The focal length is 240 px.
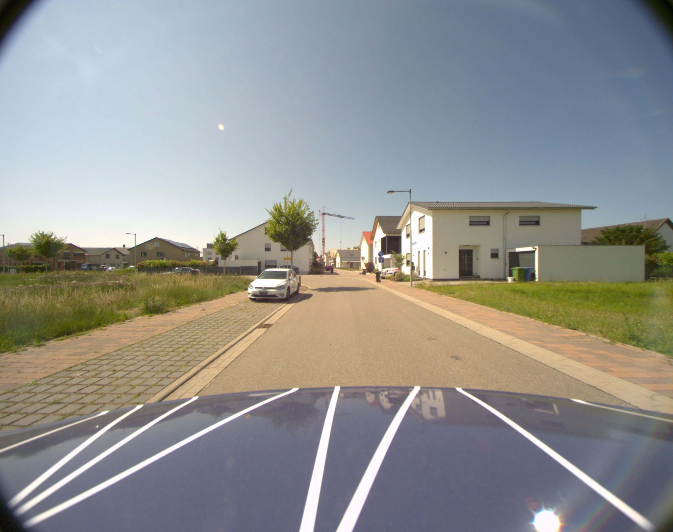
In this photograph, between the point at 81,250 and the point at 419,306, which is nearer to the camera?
the point at 419,306

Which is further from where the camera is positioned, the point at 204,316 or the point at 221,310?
the point at 221,310

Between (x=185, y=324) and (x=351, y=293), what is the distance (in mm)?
9189

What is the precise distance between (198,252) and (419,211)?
78896 millimetres

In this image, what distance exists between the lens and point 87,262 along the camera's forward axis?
69.5 metres

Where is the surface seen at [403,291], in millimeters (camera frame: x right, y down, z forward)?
(3944, 1382, 14245)

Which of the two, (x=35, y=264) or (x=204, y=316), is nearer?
(x=204, y=316)

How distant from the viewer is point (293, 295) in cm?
1394

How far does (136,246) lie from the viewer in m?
63.9

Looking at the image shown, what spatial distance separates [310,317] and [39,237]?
37336mm

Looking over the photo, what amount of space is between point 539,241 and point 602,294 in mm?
6629

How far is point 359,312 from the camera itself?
8556mm

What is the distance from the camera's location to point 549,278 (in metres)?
15.7

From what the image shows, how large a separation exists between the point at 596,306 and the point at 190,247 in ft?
291

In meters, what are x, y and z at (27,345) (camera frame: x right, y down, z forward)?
(-5.92, 1.47, 4.51)

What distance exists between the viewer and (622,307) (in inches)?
485

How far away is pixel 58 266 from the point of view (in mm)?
61787

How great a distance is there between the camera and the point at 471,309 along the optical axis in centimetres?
847

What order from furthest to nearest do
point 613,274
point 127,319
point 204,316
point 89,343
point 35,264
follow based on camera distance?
point 35,264 > point 613,274 > point 204,316 > point 127,319 > point 89,343

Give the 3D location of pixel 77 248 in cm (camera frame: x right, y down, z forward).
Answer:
(-7385, -556, 6708)

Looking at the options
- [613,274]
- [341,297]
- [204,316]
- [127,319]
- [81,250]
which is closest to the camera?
[127,319]

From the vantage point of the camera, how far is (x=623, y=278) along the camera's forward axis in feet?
51.7

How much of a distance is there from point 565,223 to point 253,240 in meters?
38.7
